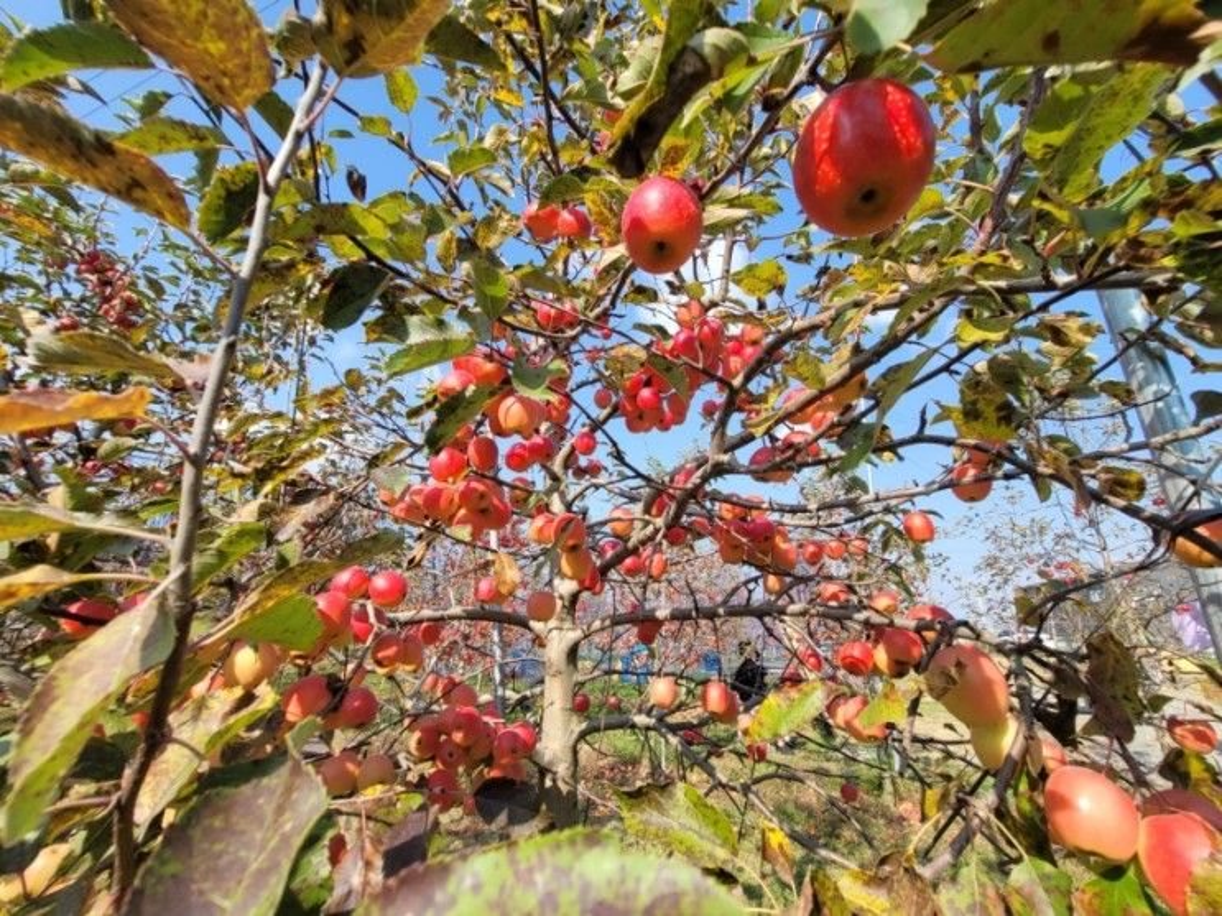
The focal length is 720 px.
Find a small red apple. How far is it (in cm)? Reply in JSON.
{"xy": [1091, 813], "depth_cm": 29.1}
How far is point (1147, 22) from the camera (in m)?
0.17
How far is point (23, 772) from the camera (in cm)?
13.9
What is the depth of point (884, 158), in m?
0.25
